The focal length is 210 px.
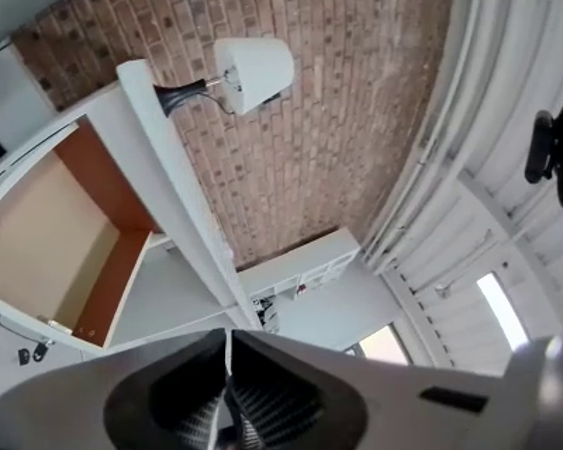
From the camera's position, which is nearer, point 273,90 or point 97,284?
point 97,284

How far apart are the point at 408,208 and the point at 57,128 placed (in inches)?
102.11

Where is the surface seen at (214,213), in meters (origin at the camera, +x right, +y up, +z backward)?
(-0.423, 0.078, -1.305)

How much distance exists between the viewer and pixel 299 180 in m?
1.471

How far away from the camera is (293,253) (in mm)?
2143

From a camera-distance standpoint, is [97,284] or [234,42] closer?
[97,284]

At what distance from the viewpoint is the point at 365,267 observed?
3.450m

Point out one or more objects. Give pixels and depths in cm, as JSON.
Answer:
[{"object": "white lamp", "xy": [251, 71], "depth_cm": 44.6}, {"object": "open drawer", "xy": [44, 239], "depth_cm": 22.5}]

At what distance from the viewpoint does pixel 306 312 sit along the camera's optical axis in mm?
3045

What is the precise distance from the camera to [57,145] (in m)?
0.238

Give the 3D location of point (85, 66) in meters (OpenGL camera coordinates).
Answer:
(-0.630, 0.564, -0.421)

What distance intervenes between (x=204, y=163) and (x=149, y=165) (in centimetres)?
73.5

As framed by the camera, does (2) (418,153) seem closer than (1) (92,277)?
No

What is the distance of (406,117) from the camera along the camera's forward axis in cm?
149.5

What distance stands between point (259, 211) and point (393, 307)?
288.6 cm

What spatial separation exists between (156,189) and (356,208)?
2.159 m

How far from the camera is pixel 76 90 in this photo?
45.3 cm

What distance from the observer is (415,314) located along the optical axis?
298.7 centimetres
